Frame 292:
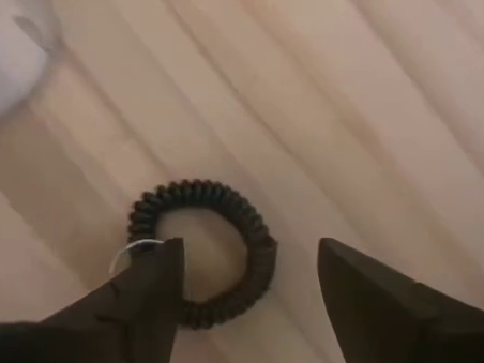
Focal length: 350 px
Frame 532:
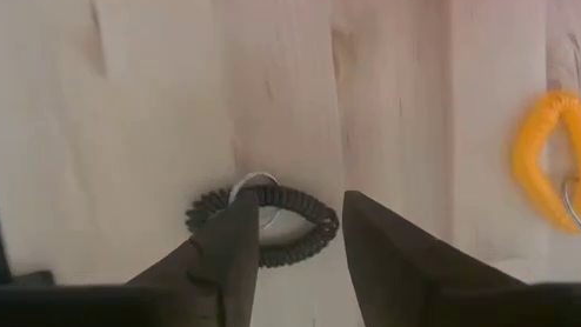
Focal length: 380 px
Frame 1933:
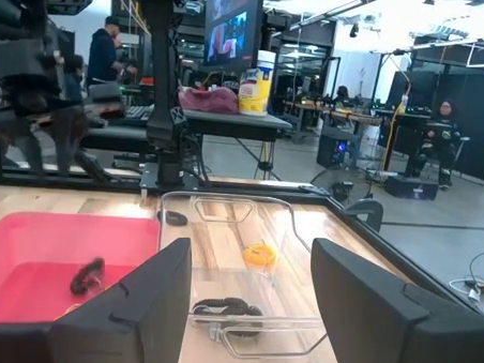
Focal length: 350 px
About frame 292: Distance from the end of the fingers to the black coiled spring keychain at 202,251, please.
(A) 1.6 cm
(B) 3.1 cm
B
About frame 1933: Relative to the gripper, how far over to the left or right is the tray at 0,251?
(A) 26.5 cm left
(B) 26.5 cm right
A
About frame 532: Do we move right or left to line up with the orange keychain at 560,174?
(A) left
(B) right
B
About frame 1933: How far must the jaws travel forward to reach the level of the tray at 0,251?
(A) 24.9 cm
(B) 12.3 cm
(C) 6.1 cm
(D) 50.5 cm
A
